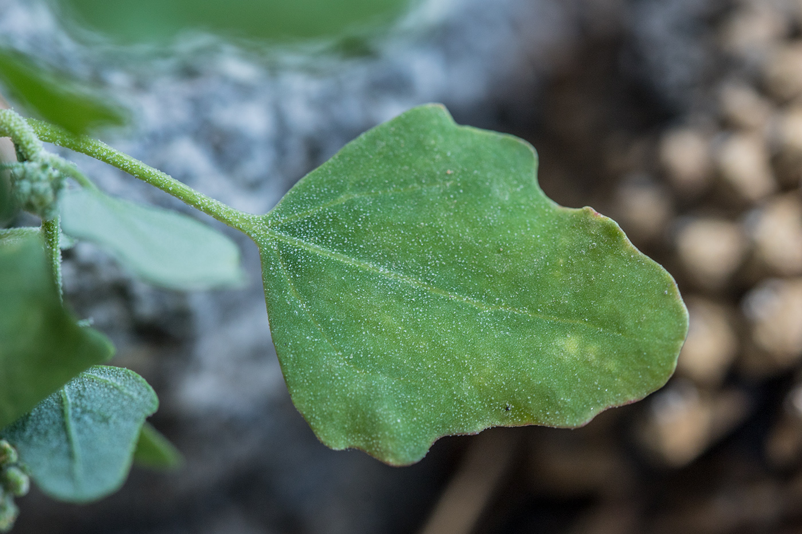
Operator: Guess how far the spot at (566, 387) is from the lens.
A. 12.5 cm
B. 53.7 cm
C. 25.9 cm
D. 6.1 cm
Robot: D
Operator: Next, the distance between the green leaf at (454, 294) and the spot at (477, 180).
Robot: 0.9 cm
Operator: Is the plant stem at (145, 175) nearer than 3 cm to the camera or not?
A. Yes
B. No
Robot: B
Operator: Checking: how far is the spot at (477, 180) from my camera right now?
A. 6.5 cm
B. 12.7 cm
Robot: A
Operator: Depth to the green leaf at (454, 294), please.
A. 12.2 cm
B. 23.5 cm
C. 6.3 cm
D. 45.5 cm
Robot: C
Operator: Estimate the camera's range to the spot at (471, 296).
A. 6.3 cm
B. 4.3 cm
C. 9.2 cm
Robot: A
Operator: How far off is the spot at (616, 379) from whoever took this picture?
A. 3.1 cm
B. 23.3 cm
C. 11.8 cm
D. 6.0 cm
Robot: D
